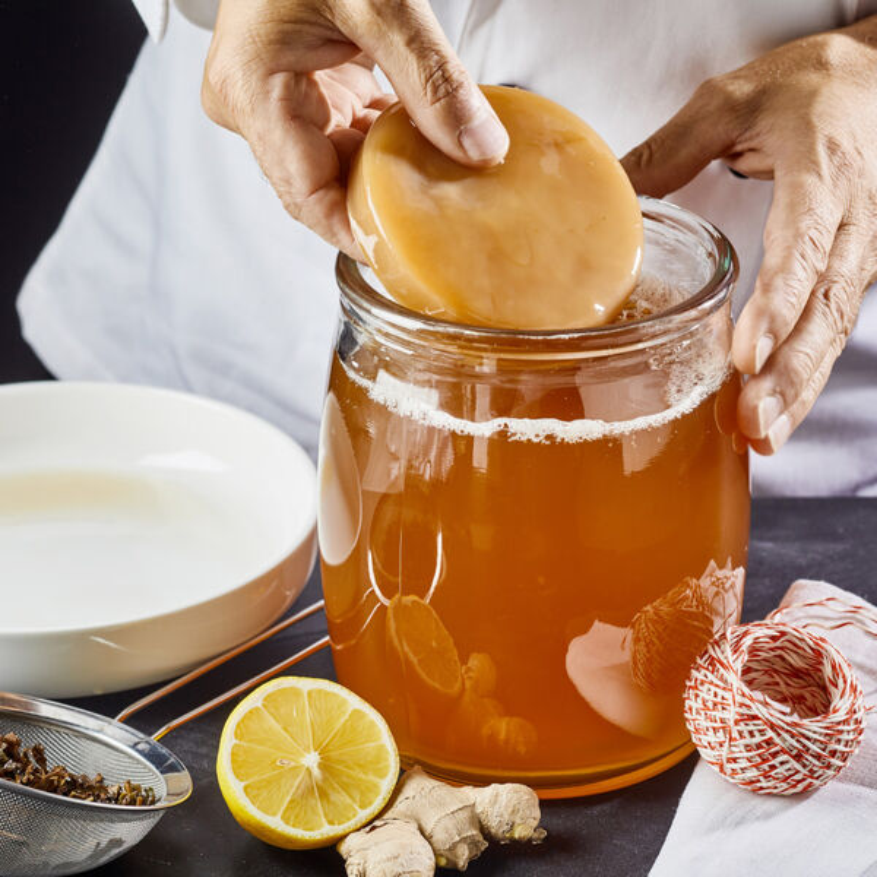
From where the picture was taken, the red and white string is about 69.6 centimetres away.
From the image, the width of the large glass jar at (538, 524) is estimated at 14.5 centimetres.
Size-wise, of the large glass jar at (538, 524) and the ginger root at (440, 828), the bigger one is the large glass jar.
